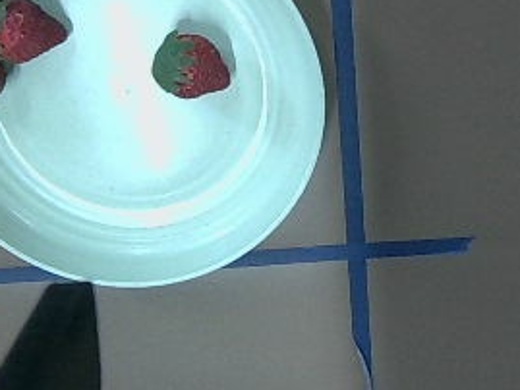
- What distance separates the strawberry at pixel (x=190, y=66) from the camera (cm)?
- 41.7 centimetres.
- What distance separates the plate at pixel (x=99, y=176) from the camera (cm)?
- 46.5 centimetres.
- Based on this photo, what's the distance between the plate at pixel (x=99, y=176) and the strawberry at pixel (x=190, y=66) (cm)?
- 9.0 centimetres.
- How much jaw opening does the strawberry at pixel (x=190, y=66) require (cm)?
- 3.3 centimetres.
